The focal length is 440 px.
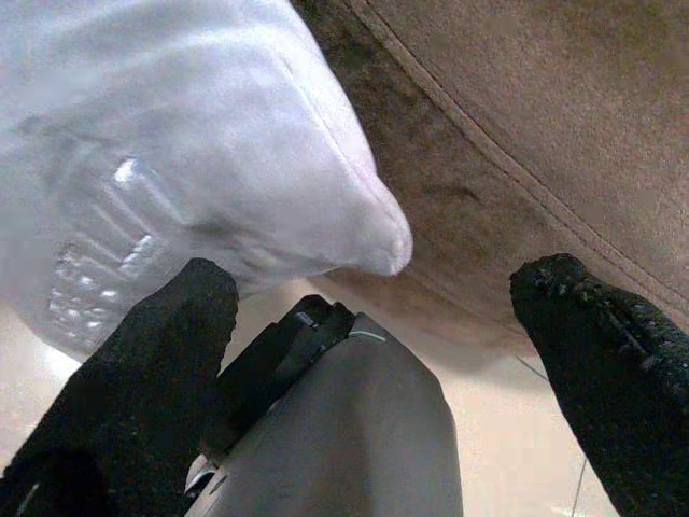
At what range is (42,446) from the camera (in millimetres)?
56

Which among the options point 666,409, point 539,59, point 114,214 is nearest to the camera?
point 666,409

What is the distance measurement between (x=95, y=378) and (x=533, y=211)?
0.23 metres

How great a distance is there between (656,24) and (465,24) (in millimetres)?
98

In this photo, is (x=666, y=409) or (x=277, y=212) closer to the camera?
(x=666, y=409)

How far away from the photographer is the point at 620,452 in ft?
0.23

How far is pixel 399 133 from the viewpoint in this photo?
9.49 inches

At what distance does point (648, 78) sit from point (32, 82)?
10.05 inches

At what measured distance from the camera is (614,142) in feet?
0.70

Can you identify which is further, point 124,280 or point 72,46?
point 124,280

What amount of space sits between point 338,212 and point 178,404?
0.08m

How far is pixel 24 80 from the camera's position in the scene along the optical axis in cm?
11.9

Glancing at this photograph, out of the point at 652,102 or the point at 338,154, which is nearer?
the point at 338,154

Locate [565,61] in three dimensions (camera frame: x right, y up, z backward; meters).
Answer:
(0.105, 0.089, -0.204)

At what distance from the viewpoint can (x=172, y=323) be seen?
0.07 meters

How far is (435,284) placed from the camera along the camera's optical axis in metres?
0.36

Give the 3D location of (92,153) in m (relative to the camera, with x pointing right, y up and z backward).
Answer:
(-0.070, 0.027, -0.121)

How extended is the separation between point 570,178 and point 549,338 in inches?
6.29

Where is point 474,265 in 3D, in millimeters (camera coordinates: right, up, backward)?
(92, -10, -305)

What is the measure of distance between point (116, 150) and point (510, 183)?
0.625 feet

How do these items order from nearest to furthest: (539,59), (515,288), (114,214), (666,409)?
(666,409) → (515,288) → (114,214) → (539,59)

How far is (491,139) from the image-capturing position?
0.22 m

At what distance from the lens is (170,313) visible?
0.245 feet
